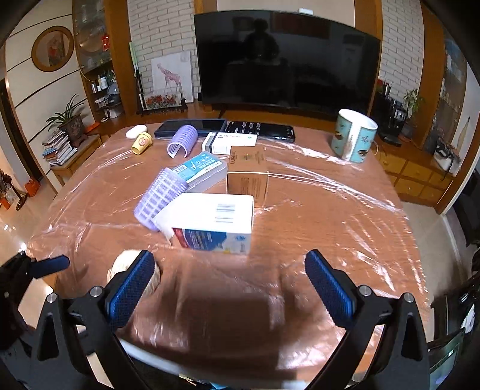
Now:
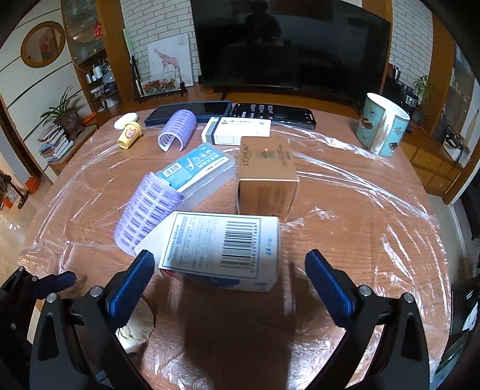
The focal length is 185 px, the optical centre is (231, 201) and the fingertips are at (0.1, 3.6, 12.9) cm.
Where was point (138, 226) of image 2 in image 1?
[155, 204]
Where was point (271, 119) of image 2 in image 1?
[258, 134]
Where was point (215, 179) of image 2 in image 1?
[211, 177]
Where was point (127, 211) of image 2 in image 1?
[146, 193]
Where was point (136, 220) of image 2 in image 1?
[154, 199]
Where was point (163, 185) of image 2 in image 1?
[175, 175]
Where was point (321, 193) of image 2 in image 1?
[293, 189]
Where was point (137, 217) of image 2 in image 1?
[155, 197]
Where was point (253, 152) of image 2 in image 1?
[238, 155]
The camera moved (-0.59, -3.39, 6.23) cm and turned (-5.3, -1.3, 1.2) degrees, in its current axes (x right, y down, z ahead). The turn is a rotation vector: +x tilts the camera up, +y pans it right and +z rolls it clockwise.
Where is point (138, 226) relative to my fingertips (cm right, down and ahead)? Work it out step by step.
Match in image 1: (155, 204)
Lens distortion: large, but it mostly cancels out here
With the camera's turn undone = (155, 204) rotated by (5.3, 1.3, -1.2) degrees = (160, 188)
Shift in y = 188 - 226 = -38 px
Pixels from centre = 188 - 201 = -13 px
Depth = (focal length * move down - pixels from centre * move ahead) / shift = (185 * (-3.39) - (-13) * 6.23) / (-38) = (-627.15 - (-80.99)) / (-38) = -546.16 / (-38) = 14.4 cm
Right of the camera ≈ -8.0 cm
Down from the camera ≈ 2.1 cm
Offset = (right, down, depth) - fingertips = (-8.0, 2.1, 14.4) - (0.1, 3.6, 12.9) = (-8.1, -1.5, 1.5) cm
Would closing now pinch that exact spot? no
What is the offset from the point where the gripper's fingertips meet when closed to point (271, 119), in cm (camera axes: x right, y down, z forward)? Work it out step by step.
Match in image 1: (258, 134)
Lens distortion: small
With the camera's turn undone = (258, 134) rotated by (5.3, 1.3, -1.2) degrees = (262, 113)
Shift in x = 262 - 271 = -9 px, too small to triangulate
Depth ≈ 27.2 cm
Right of the camera ≈ 6.6 cm
Down from the camera ≈ -13.3 cm
Offset = (right, down, depth) - fingertips = (6.6, -13.3, 27.2) - (0.1, 3.6, 12.9) = (6.5, -16.9, 14.3) cm
Would closing now pinch that exact spot? no
